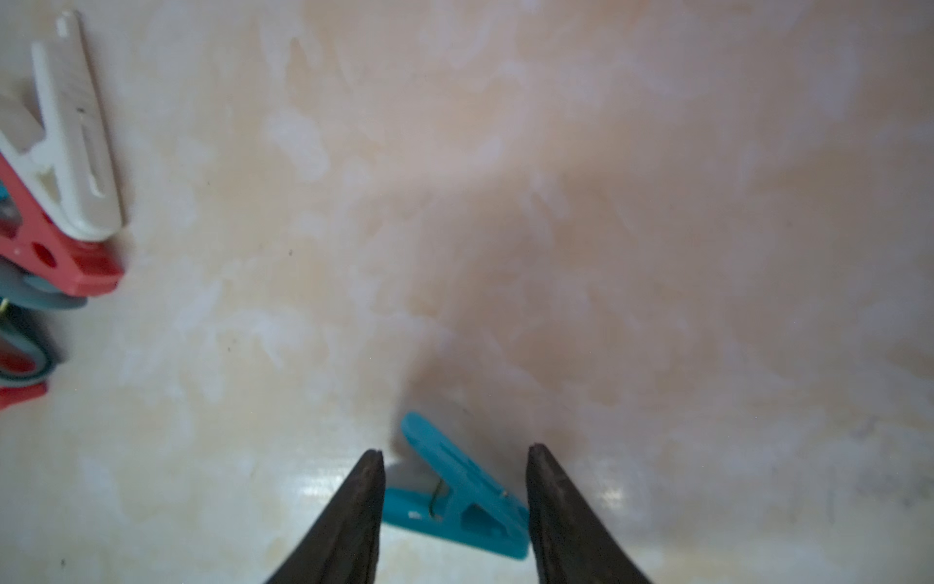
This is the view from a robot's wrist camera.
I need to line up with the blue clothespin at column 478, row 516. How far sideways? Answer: 0.6 centimeters to the right
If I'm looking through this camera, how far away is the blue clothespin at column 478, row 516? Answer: 10.0 centimeters
